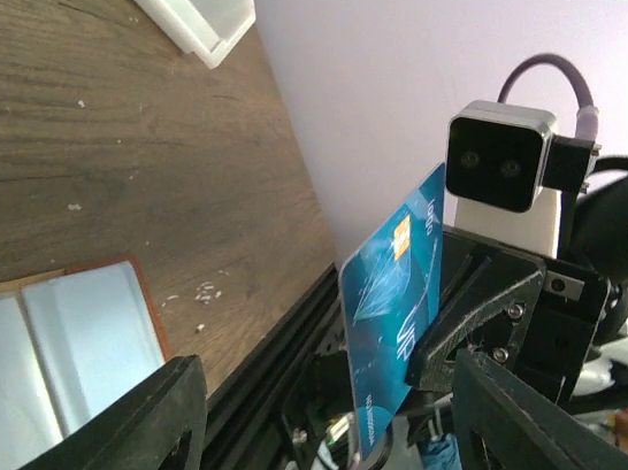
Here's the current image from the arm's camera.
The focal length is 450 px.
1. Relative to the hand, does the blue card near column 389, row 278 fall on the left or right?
right
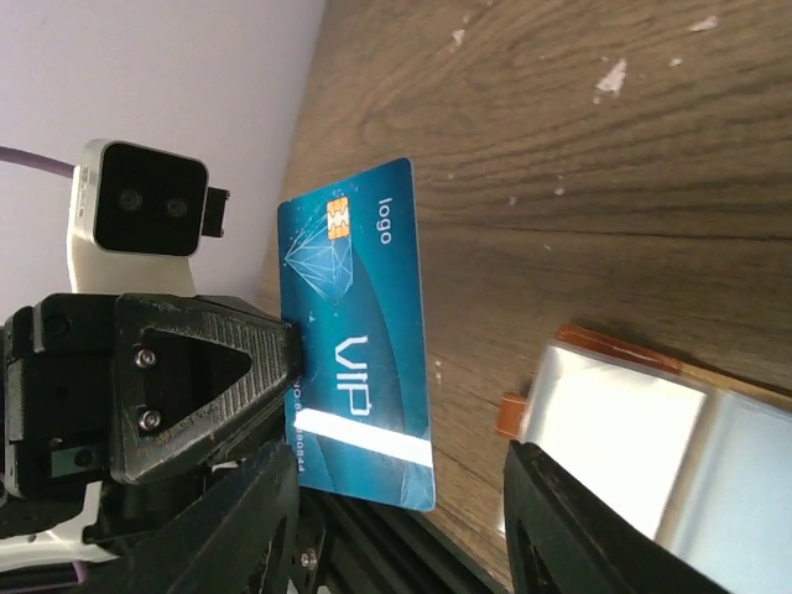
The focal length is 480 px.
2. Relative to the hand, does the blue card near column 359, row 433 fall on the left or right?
left
